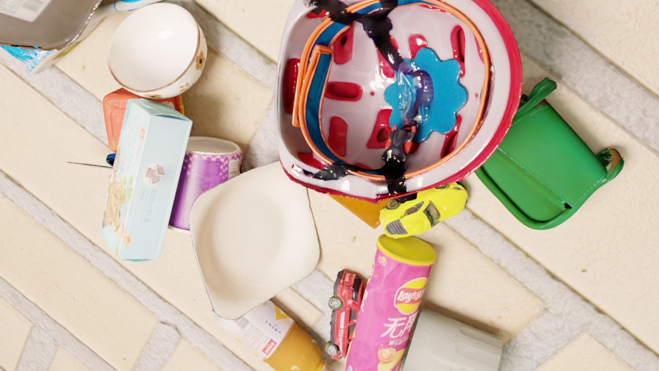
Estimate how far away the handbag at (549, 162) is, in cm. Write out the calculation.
Edge pixels: (522, 94), (605, 184)
Real size ~ 12.5 cm
Apparent size = sqrt((605 - 522)**2 + (184 - 94)**2) = 122 px
Focal length ~ 530 px
Distance = focal length * real size / apparent size = 530 * 12.5 / 122 = 54.3 cm
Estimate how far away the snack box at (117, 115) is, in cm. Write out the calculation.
Edge pixels: (107, 137), (180, 95)
Real size ~ 10.6 cm
Apparent size = sqrt((180 - 107)**2 + (137 - 95)**2) = 84 px
Distance = focal length * real size / apparent size = 530 * 10.6 / 84 = 66.9 cm
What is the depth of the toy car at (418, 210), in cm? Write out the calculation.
Edge pixels: (380, 223), (468, 196)
Real size ~ 10.4 cm
Apparent size = sqrt((468 - 380)**2 + (223 - 196)**2) = 92 px
Distance = focal length * real size / apparent size = 530 * 10.4 / 92 = 59.9 cm
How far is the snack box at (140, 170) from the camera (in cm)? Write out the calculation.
Edge pixels: (161, 103), (125, 260)
Real size ~ 18.3 cm
Apparent size = sqrt((161 - 125)**2 + (260 - 103)**2) = 161 px
Distance = focal length * real size / apparent size = 530 * 18.3 / 161 = 60.2 cm
